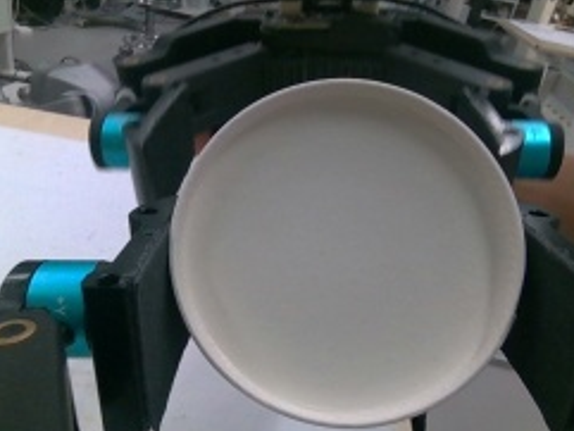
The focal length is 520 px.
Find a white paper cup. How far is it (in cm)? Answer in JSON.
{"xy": [348, 246], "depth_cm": 8.9}
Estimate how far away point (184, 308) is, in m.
0.083
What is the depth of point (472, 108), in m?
0.139
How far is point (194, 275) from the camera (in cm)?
8.6
